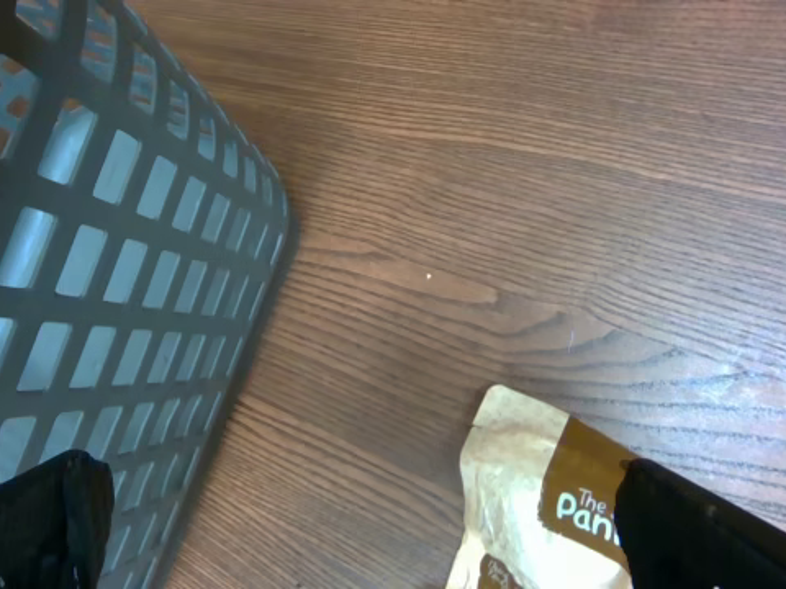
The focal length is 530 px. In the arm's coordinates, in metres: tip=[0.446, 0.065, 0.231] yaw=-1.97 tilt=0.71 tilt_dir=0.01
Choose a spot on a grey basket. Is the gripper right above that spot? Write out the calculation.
Grey basket: pixel (67, 238)
Where the gripper would land: (478, 423)
Error right in the image ≈ -0.117 m
Error up in the image ≈ 0.067 m
Image right, in the arm's axes = (cos(yaw), sin(yaw)) = (cos(-1.97), sin(-1.97)) = (-0.389, -0.921)
Image up, in the arm's axes = (-sin(yaw), cos(yaw)) = (0.921, -0.389)
Move = error right × image right + error up × image up = -0.117 × (-0.389, -0.921) + 0.067 × (0.921, -0.389) = (0.107, 0.082) m
New position = tip + move = (0.446, 0.065) + (0.107, 0.082) = (0.553, 0.147) m
Length of the move = √(0.107² + 0.082²) = 0.135 m
Lined up (within 0.02 m)? 0.135 ≥ 0.02, so no
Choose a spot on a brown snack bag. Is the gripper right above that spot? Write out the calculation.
Brown snack bag: pixel (541, 465)
Where the gripper would land: (478, 423)
Error right in the image ≈ 0.032 m
Error up in the image ≈ -0.018 m
Image right, in the arm's axes = (cos(yaw), sin(yaw)) = (cos(-1.97), sin(-1.97)) = (-0.389, -0.921)
Image up, in the arm's axes = (-sin(yaw), cos(yaw)) = (0.921, -0.389)
Move = error right × image right + error up × image up = 0.032 × (-0.389, -0.921) + (-0.018) × (0.921, -0.389) = (-0.029, -0.022) m
New position = tip + move = (0.446, 0.065) + (-0.029, -0.022) = (0.417, 0.043) m
Length of the move = √((-0.029)² + (-0.022)²) = 0.036 m
Lined up (within 0.02 m)? 0.036 ≥ 0.02, so no
